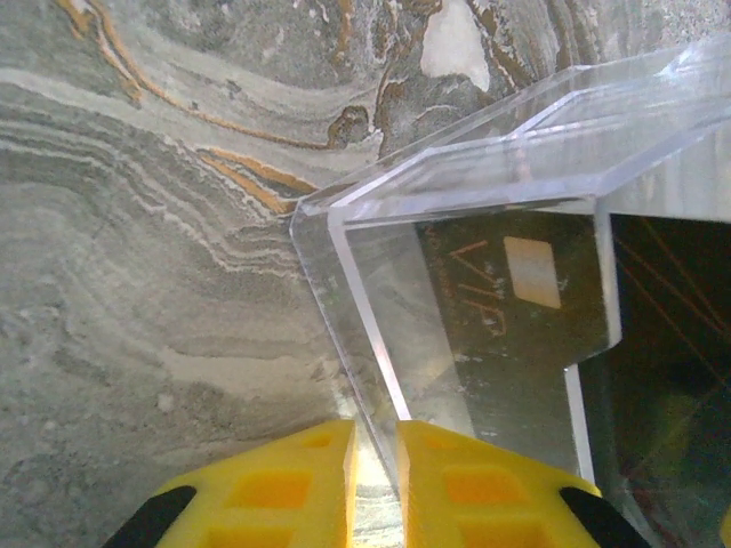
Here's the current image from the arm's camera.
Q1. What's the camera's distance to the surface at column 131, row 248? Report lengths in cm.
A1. about 6.4cm

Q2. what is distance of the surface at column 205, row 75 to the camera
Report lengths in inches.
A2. about 2.6in

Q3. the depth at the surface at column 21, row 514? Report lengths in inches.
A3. about 2.4in

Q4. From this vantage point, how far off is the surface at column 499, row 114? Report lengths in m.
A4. about 0.107m

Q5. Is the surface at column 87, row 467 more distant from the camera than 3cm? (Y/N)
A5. Y

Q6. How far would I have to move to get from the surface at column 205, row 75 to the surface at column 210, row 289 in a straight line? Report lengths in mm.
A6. about 32mm

